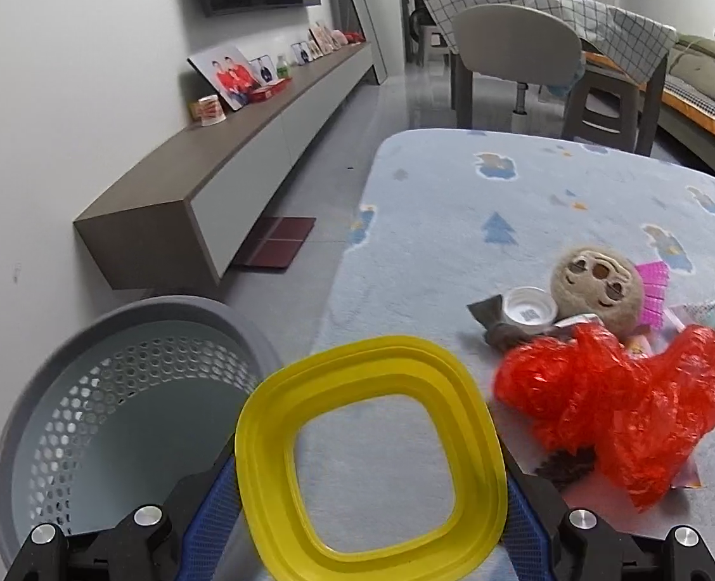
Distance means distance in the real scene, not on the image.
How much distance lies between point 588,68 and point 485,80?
2080mm

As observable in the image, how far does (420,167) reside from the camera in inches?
18.55

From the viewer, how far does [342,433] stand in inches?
8.45

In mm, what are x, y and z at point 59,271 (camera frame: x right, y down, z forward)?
(-618, -61, 638)

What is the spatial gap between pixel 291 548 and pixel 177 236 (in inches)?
27.20

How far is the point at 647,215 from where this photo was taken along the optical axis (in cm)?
37.0

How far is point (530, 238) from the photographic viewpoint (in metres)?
0.342

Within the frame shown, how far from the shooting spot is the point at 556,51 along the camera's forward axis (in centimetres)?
81.1

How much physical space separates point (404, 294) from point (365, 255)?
61 mm

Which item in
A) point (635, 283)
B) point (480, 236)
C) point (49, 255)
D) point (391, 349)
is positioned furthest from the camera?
point (49, 255)

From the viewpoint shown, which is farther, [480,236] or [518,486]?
[480,236]

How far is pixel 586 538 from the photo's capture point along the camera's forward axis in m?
0.057

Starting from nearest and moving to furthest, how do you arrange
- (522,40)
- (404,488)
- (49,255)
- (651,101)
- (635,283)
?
(404,488) < (635,283) < (49,255) < (522,40) < (651,101)

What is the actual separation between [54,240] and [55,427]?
1.822 ft

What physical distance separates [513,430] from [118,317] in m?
0.318

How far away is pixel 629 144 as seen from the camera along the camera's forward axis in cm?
122.1

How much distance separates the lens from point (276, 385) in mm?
106

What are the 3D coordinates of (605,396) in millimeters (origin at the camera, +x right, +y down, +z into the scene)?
(117, 46, 152)

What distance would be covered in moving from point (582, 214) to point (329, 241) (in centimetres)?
84.0

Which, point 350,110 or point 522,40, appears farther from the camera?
point 350,110

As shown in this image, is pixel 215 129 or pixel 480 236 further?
pixel 215 129

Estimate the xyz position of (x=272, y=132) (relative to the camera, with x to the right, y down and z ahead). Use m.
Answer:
(-0.230, -0.432, 0.981)

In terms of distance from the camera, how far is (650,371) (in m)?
0.142
